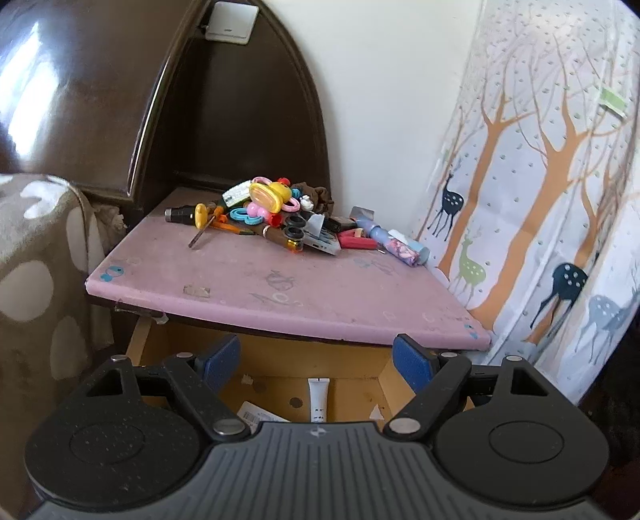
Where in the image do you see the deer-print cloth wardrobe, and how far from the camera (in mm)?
(x=539, y=192), 311 millimeters

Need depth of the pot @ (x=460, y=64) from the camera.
not found

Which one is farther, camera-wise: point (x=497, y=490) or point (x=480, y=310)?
point (x=480, y=310)

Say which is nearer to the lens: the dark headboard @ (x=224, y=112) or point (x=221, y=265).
point (x=221, y=265)

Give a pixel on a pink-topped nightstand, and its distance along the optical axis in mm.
(x=279, y=296), 296 millimeters

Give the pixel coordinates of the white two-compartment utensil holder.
not in this picture

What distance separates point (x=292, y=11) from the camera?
421 millimeters

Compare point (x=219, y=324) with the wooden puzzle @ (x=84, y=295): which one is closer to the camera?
not visible

